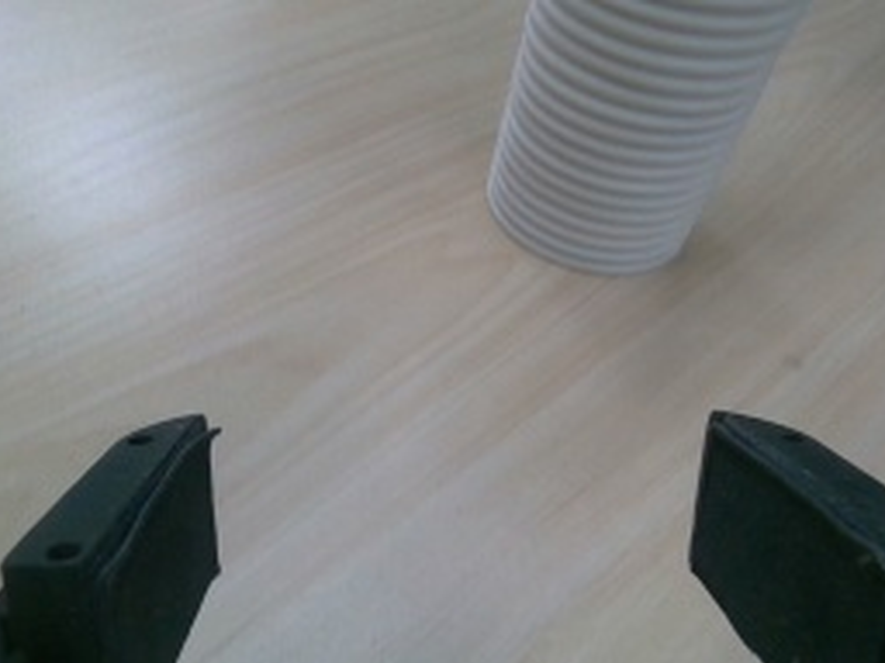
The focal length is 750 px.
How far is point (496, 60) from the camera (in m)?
0.328
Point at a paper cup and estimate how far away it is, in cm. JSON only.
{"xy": [641, 74], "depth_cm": 19.8}
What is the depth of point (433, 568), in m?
0.180
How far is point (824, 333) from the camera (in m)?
0.243
